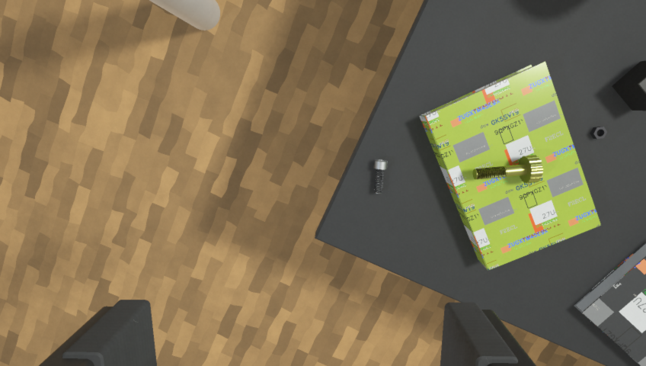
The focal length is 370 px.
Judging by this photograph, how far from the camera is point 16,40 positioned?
1.03m

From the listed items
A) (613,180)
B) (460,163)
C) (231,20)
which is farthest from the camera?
(231,20)

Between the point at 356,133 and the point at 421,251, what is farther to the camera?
the point at 356,133

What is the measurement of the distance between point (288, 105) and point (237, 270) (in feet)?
1.71

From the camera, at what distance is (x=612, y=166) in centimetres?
43.0

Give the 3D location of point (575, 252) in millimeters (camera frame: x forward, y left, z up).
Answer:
(451, -306, -84)

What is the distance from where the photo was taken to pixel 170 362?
121.1 cm

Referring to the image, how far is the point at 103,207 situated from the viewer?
111.5 centimetres

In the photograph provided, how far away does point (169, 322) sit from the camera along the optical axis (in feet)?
3.88

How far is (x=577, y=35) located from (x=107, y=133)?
1118mm

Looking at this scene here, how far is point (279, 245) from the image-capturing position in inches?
44.16

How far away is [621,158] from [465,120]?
0.648ft

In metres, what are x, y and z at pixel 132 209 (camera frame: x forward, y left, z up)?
(1.114, 0.570, -0.079)

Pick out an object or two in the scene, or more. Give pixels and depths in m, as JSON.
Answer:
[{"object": "nut", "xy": [600, 135], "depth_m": 0.420}, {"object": "bolt", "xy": [523, 170], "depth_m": 0.385}, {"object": "book", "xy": [502, 140], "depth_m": 0.399}]

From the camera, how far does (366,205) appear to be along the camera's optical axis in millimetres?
447

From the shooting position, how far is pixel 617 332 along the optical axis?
451 mm

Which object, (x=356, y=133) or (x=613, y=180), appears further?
(x=356, y=133)

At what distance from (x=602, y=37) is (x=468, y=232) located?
0.25 metres
